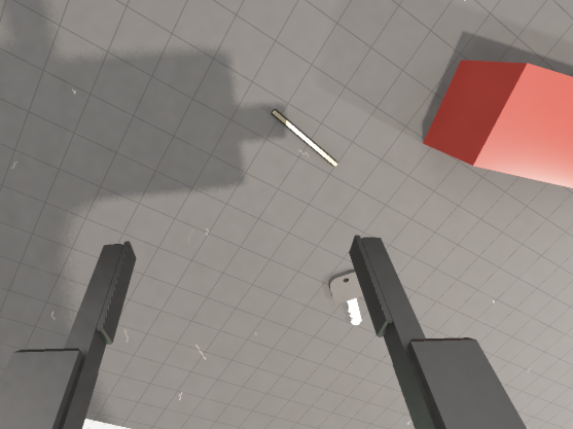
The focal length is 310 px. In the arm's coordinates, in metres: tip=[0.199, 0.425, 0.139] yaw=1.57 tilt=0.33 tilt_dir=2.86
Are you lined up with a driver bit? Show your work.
Driver bit: pixel (303, 137)
Spot straight below the gripper: (227, 169)
Offset right in the image ≈ 0.044 m
Offset up in the image ≈ 0.018 m
Image right, in the arm's axes = (cos(yaw), sin(yaw)) = (cos(1.57), sin(1.57)) = (0.001, 1.000)
Image up, in the arm's axes = (-sin(yaw), cos(yaw)) = (-1.000, 0.001)
Move = offset right · image right + offset up · image up = 0.044 · (0.001, 1.000) + 0.018 · (-1.000, 0.001) = (-0.018, 0.044) m
New position = tip + move = (0.199, 0.425) + (-0.018, 0.044) = (0.181, 0.469) m
Distance to move = √((-0.018)² + 0.044²) = 0.048 m
Lined up (within 0.02 m)? 0.048 ≥ 0.02, so no
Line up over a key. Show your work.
Key: pixel (347, 292)
Spot straight below the gripper: (227, 169)
Offset right in the image ≈ 0.081 m
Offset up in the image ≈ -0.100 m
Image right, in the arm's axes = (cos(yaw), sin(yaw)) = (cos(1.57), sin(1.57)) = (0.001, 1.000)
Image up, in the arm's axes = (-sin(yaw), cos(yaw)) = (-1.000, 0.001)
Move = offset right · image right + offset up · image up = 0.081 · (0.001, 1.000) + (-0.100) · (-1.000, 0.001) = (0.100, 0.081) m
New position = tip + move = (0.199, 0.425) + (0.100, 0.081) = (0.299, 0.506) m
Distance to move = √(0.100² + 0.081²) = 0.129 m
Already lined up (within 0.02 m)? 0.129 ≥ 0.02, so no
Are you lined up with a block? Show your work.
Block: pixel (527, 123)
Spot straight below the gripper: (227, 169)
Offset right in the image ≈ 0.142 m
Offset up in the image ≈ 0.029 m
Image right, in the arm's axes = (cos(yaw), sin(yaw)) = (cos(1.57), sin(1.57)) = (0.001, 1.000)
Image up, in the arm's axes = (-sin(yaw), cos(yaw)) = (-1.000, 0.001)
Move = offset right · image right + offset up · image up = 0.142 · (0.001, 1.000) + 0.029 · (-1.000, 0.001) = (-0.029, 0.142) m
New position = tip + move = (0.199, 0.425) + (-0.029, 0.142) = (0.170, 0.567) m
Distance to move = √((-0.029)² + 0.142²) = 0.145 m
Lined up (within 0.02 m)? 0.145 ≥ 0.02, so no
